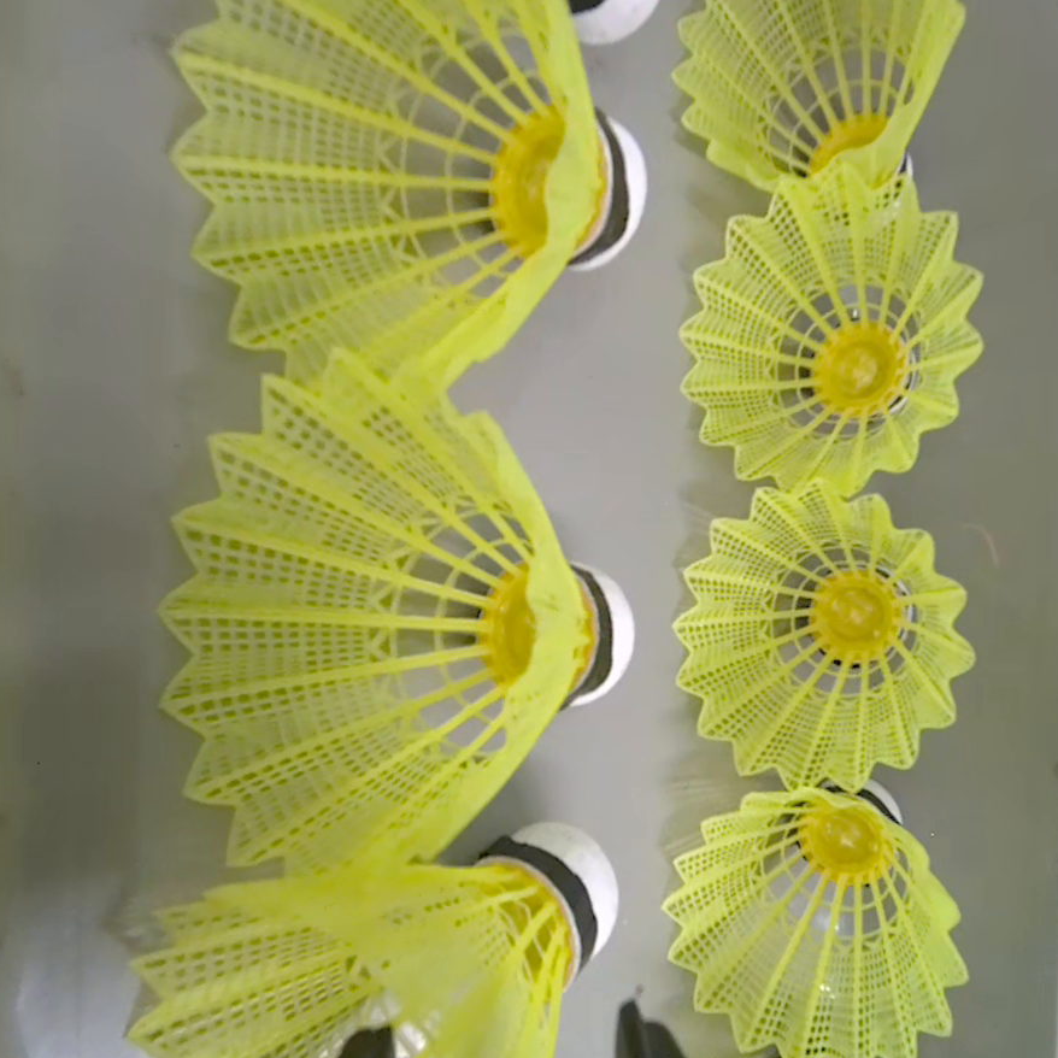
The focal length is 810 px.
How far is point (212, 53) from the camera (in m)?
0.11
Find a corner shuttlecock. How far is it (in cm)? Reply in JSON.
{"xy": [834, 342], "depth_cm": 20.9}
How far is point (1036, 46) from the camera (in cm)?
20.3
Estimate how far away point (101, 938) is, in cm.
11.5
